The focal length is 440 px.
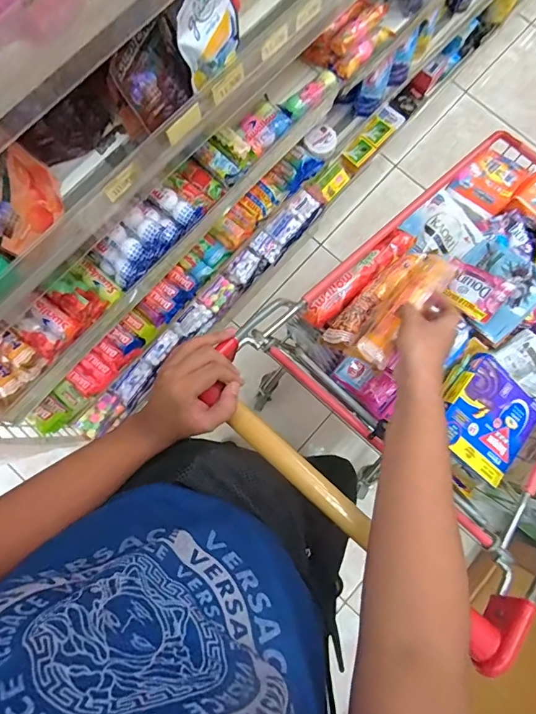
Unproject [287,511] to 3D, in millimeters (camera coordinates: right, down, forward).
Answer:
(23, 182, 514)

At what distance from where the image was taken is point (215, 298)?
1.281m

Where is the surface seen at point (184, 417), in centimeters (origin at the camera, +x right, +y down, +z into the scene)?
(-8.6, 6.2, 44.9)

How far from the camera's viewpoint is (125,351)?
1.008 meters

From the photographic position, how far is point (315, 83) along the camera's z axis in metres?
0.869

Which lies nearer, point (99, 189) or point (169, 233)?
point (99, 189)

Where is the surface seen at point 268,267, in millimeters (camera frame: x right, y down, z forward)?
(3, -276, 1354)

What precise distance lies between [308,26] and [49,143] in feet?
1.303

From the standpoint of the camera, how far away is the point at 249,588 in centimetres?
35.6

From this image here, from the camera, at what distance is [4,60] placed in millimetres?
349

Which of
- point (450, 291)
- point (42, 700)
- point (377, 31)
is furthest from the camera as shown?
point (377, 31)

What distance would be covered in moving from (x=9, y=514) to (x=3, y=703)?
0.794ft

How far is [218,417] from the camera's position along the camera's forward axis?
45.3 centimetres

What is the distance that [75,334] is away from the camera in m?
0.754

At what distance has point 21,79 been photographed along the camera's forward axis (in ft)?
1.206

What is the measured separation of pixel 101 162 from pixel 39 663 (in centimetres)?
55.5

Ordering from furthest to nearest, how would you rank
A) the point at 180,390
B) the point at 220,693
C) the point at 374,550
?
the point at 180,390 > the point at 374,550 > the point at 220,693

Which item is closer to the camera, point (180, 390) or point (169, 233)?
point (180, 390)

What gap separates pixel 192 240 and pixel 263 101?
311mm

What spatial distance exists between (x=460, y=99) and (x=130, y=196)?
1.676 m

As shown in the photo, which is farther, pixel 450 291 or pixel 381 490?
pixel 450 291

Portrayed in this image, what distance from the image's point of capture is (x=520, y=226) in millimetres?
722

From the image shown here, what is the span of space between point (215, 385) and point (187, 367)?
0.035 metres
